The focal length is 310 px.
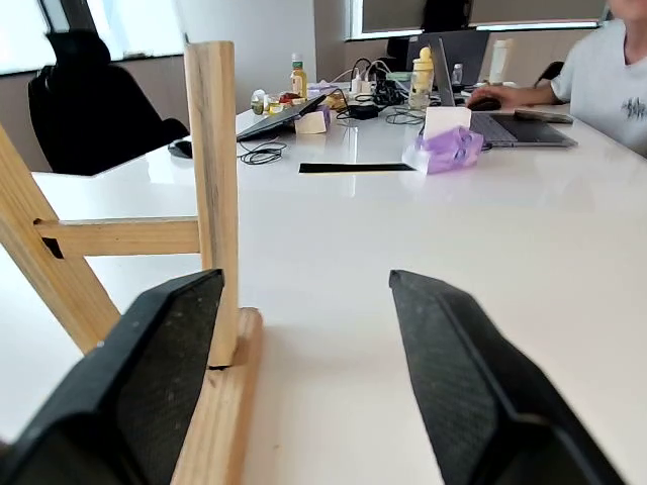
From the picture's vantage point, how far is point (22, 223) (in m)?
0.160

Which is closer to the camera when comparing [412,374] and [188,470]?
[412,374]

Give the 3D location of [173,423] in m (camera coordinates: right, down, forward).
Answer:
(-0.033, 0.037, 0.069)

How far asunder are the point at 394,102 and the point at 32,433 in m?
1.198

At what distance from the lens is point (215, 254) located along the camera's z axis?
164mm

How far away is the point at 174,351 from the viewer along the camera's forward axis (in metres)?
0.070

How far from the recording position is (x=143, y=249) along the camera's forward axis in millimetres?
173

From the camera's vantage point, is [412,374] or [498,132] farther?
[498,132]

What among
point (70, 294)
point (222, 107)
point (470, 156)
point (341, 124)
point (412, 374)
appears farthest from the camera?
point (341, 124)

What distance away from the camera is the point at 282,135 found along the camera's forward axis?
84.1 cm

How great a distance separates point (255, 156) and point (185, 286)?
0.688m

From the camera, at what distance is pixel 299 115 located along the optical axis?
82.5 centimetres

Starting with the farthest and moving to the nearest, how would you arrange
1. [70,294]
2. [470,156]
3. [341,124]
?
1. [341,124]
2. [470,156]
3. [70,294]

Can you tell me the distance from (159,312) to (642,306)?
15.81 inches

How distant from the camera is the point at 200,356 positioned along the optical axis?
85 millimetres

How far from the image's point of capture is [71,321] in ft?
0.629

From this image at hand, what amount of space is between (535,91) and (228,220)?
117.6 cm

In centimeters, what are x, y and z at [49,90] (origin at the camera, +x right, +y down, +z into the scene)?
(-87.5, -55.4, 98.2)

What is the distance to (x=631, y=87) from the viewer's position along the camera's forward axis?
690mm

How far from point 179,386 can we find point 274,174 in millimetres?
584

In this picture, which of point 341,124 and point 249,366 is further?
point 341,124

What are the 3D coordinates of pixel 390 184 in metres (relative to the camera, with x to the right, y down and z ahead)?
(0.127, -0.134, 0.538)

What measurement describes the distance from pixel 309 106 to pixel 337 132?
10.8 cm
